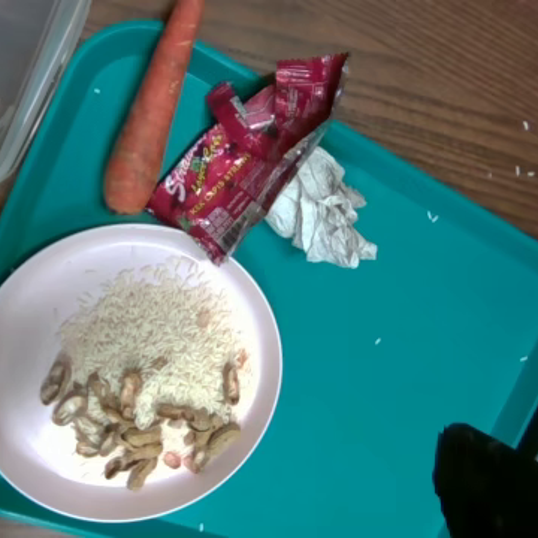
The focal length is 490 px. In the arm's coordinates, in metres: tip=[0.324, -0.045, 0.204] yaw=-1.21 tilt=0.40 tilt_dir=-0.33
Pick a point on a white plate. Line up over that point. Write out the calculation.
White plate: pixel (17, 344)
Spot straight below the gripper: (115, 276)
Error right in the picture ≈ -0.058 m
Error up in the picture ≈ -0.037 m
Picture right, in the arm's axes = (cos(yaw), sin(yaw)) = (cos(-1.21), sin(-1.21)) = (0.353, -0.936)
Picture up, in the arm's axes = (-sin(yaw), cos(yaw)) = (0.936, 0.353)
Move = error right × picture right + error up × picture up = -0.058 × (0.353, -0.936) + (-0.037) × (0.936, 0.353) = (-0.055, 0.041) m
Goal = tip + move = (0.324, -0.045) + (-0.055, 0.041) = (0.269, -0.004) m
Length of the move = √((-0.055)² + 0.041²) = 0.069 m
Lined up before moving (within 0.02 m)? 0.069 ≥ 0.02, so no
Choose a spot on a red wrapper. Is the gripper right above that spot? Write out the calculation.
Red wrapper: pixel (212, 199)
Spot straight below the gripper: (115, 276)
Error right in the picture ≈ 0.056 m
Error up in the picture ≈ 0.046 m
Picture right, in the arm's axes = (cos(yaw), sin(yaw)) = (cos(-1.21), sin(-1.21)) = (0.353, -0.936)
Picture up, in the arm's axes = (-sin(yaw), cos(yaw)) = (0.936, 0.353)
Move = error right × picture right + error up × picture up = 0.056 × (0.353, -0.936) + 0.046 × (0.936, 0.353) = (0.063, -0.036) m
Goal = tip + move = (0.324, -0.045) + (0.063, -0.036) = (0.387, -0.081) m
Length of the move = √(0.063² + (-0.036)²) = 0.073 m
Lined up (within 0.02 m)? 0.073 ≥ 0.02, so no
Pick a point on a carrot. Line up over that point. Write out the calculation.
Carrot: pixel (136, 157)
Spot straight below the gripper: (115, 276)
Error right in the picture ≈ 0.010 m
Error up in the picture ≈ 0.069 m
Picture right, in the arm's axes = (cos(yaw), sin(yaw)) = (cos(-1.21), sin(-1.21)) = (0.353, -0.936)
Picture up, in the arm's axes = (-sin(yaw), cos(yaw)) = (0.936, 0.353)
Move = error right × picture right + error up × picture up = 0.010 × (0.353, -0.936) + 0.069 × (0.936, 0.353) = (0.068, 0.015) m
Goal = tip + move = (0.324, -0.045) + (0.068, 0.015) = (0.392, -0.030) m
Length of the move = √(0.068² + 0.015²) = 0.070 m
Lined up before moving (within 0.02 m)? 0.070 ≥ 0.02, so no
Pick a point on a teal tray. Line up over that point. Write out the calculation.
Teal tray: pixel (465, 296)
Spot straight below the gripper: (115, 276)
Error right in the picture ≈ 0.259 m
Error up in the picture ≈ -0.024 m
Picture right, in the arm's axes = (cos(yaw), sin(yaw)) = (cos(-1.21), sin(-1.21)) = (0.353, -0.936)
Picture up, in the arm's axes = (-sin(yaw), cos(yaw)) = (0.936, 0.353)
Move = error right × picture right + error up × picture up = 0.259 × (0.353, -0.936) + (-0.024) × (0.936, 0.353) = (0.069, -0.251) m
Goal = tip + move = (0.324, -0.045) + (0.069, -0.251) = (0.393, -0.296) m
Length of the move = √(0.069² + (-0.251)²) = 0.260 m
Lined up before moving (within 0.02 m)? 0.260 ≥ 0.02, so no
